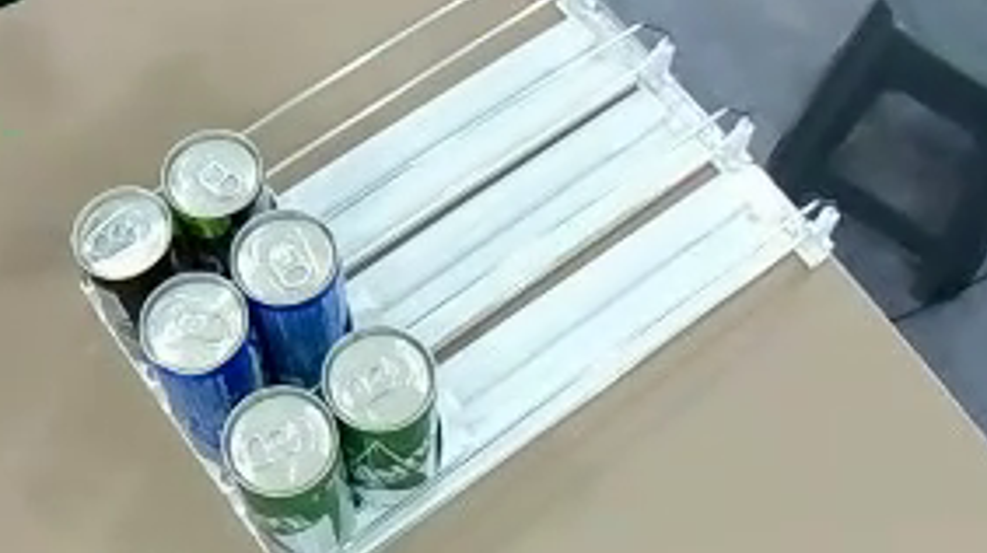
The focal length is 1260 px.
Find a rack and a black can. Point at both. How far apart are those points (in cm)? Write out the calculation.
Rack: pixel (558, 215), depth ≈ 74.9 cm
Black can: pixel (120, 232), depth ≈ 61.1 cm
Difference across the image ≈ 23.1 cm
Depth difference = 74.9 - 61.1 = 13.8 cm
Distance = √(difference across the image² + depth difference²) = √(23.1² + 13.8²) = 26.9 cm
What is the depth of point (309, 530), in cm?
59.9
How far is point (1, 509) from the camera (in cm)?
69.0
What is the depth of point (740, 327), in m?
0.726
